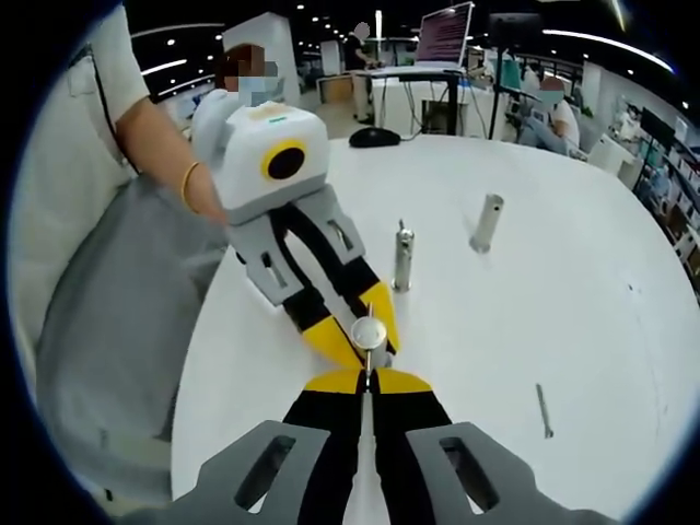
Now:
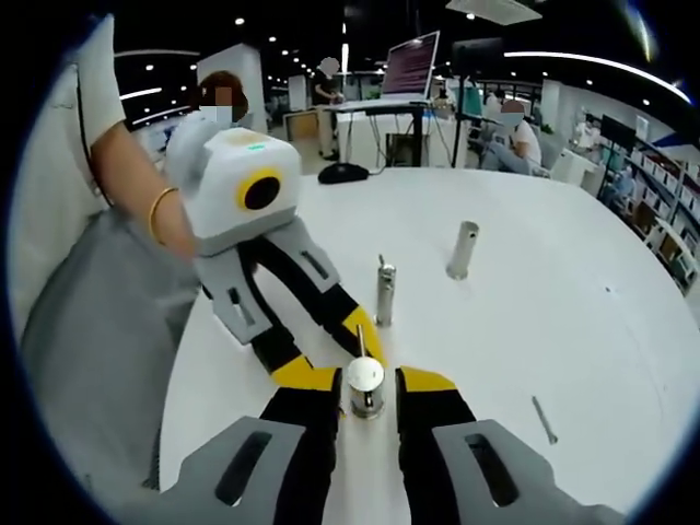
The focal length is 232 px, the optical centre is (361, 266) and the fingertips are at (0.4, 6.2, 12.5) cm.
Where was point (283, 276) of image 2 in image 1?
[311, 243]
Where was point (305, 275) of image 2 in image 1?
[330, 245]
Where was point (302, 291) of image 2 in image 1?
[327, 260]
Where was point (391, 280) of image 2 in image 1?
[408, 245]
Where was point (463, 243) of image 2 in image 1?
[487, 215]
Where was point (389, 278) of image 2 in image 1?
[407, 243]
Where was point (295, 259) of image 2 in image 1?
[321, 228]
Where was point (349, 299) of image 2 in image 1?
[370, 273]
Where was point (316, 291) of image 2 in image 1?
[339, 262]
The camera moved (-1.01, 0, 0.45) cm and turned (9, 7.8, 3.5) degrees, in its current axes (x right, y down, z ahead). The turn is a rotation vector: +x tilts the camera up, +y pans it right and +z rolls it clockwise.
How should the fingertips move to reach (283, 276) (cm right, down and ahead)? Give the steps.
Match in image 1: (311, 243)
Lens distortion: too large to triangulate
Depth by eye ≈ 16.2 cm
Right of the camera ≈ -5.6 cm
Down from the camera ≈ 0.7 cm
Offset = (right, down, depth) − fingertips = (-5.6, 0.7, 16.2) − (0.4, 6.2, 12.5) = (-6.0, -5.5, 3.7) cm
Between the fingers? no
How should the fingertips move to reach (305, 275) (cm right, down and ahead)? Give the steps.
Match in image 1: (330, 245)
Lens distortion: small
Corrected for the turn = (330, 245) rotated by (-9, -7.8, -3.5) degrees = (297, 284)
Parallax in y = 284 − 275 = 9 px, too small to triangulate
Depth by eye ≈ 15.1 cm
Right of the camera = (x − centre x) × depth ÷ focal length = (305 − 361) × 15.1 ÷ 232 = -3.6 cm
Down from the camera = (y − centre y) × depth ÷ focal length = (275 − 266) × 15.1 ÷ 232 = 0.6 cm
Offset = (right, down, depth) − fingertips = (-3.6, 0.6, 15.1) − (0.4, 6.2, 12.5) = (-4.0, -5.6, 2.6) cm
Between the fingers? no
